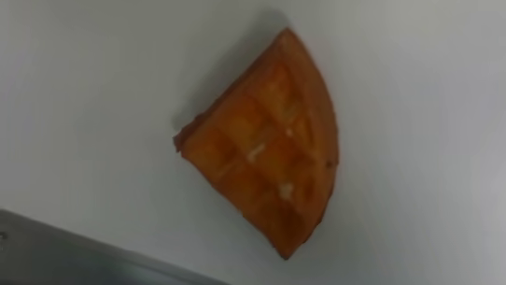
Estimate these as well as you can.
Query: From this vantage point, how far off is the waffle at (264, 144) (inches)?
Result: Along the camera's viewing axis, the waffle at (264, 144) is 10.2 inches out.
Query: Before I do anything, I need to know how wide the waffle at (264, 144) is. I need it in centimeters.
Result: The breadth of the waffle at (264, 144) is about 6.9 centimeters.
